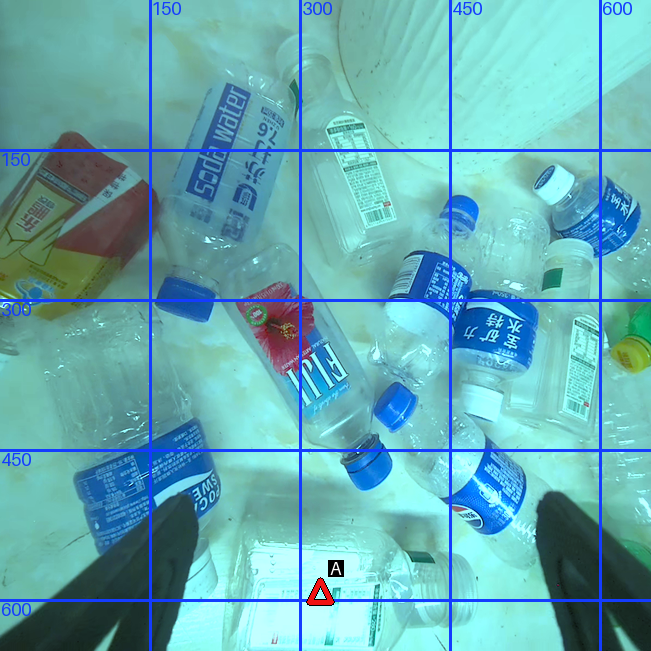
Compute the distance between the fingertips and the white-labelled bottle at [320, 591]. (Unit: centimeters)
14.7 cm

